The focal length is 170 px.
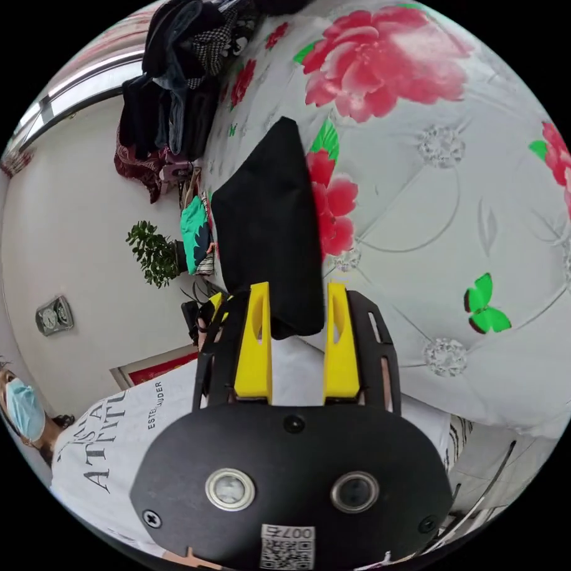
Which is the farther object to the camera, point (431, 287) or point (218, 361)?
point (431, 287)

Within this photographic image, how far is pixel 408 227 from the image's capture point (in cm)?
10.4

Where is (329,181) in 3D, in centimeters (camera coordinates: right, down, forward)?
(4.2, -10.2, 15.2)

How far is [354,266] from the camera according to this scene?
15.4cm

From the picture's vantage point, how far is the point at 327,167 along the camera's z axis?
0.15 meters

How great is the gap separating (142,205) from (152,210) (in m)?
0.11

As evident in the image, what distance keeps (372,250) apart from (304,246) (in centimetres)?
7.8

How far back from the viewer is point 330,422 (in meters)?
0.04

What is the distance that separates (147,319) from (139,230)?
0.71 metres

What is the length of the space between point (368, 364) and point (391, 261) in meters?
0.09

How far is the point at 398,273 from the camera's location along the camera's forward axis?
0.12 m

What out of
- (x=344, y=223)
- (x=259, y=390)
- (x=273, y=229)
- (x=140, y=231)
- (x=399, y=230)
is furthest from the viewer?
(x=140, y=231)

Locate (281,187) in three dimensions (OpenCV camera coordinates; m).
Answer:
(-0.006, -0.120, 0.195)

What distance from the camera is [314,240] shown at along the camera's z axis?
0.606ft

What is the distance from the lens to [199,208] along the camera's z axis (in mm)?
653

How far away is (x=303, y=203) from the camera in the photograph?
176mm

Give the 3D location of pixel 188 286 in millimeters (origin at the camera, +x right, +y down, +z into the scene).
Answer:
(-762, 7, 1255)

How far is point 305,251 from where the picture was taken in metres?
0.19

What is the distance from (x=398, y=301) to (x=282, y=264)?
0.14m

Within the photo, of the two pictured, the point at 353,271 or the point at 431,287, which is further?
the point at 353,271

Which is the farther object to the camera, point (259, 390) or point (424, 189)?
point (424, 189)

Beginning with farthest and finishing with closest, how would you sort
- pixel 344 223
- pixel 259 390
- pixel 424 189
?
pixel 344 223 > pixel 424 189 > pixel 259 390

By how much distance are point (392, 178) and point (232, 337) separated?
15.0 centimetres
